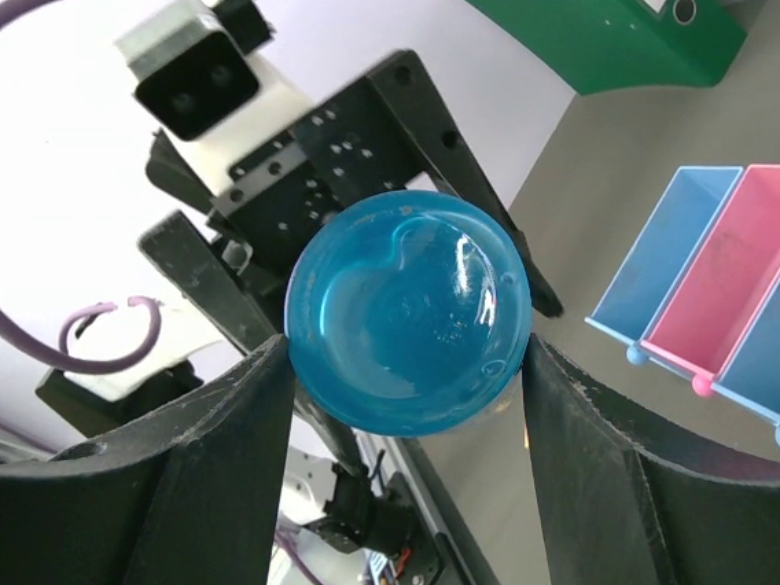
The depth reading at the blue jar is 6 inches.
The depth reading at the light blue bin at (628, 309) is 20 inches.
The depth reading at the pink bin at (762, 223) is 17 inches.
